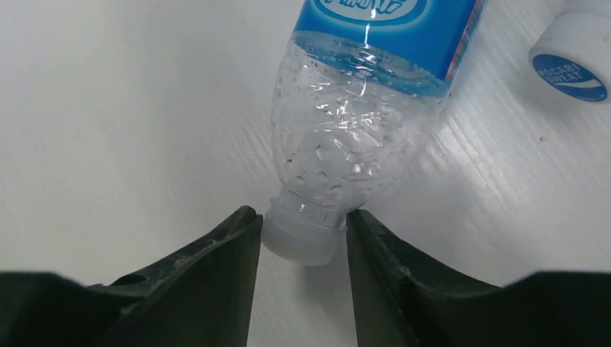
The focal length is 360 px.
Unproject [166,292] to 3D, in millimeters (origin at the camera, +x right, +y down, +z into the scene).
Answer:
(-24, 20, 61)

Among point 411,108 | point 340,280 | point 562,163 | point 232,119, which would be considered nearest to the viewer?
point 411,108

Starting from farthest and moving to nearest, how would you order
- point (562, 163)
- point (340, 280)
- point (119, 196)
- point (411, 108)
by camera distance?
point (119, 196) > point (340, 280) > point (562, 163) > point (411, 108)

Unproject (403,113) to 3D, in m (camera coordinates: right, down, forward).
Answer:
(0.033, -0.020, 0.119)

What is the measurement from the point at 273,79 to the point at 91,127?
0.123 meters

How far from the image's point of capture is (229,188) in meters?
0.187

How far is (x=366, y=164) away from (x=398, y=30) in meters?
0.044

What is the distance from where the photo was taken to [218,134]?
19.0 centimetres

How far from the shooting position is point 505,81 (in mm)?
147

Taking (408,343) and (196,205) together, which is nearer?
(408,343)

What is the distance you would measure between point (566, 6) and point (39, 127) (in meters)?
0.286

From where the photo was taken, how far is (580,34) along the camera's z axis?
0.101 metres

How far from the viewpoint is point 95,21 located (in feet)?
0.728

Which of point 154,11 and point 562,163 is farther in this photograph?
point 154,11

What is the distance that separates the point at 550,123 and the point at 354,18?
0.095m

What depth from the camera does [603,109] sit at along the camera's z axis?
0.136m

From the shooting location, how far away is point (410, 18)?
105 mm

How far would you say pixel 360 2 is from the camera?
0.349 ft

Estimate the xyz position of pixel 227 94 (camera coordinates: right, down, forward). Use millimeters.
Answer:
(-41, -42, 189)

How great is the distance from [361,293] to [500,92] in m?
0.102

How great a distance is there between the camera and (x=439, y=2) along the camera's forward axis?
105 mm

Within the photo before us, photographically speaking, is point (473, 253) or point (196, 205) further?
point (196, 205)

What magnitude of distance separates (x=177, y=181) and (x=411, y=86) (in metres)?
0.138
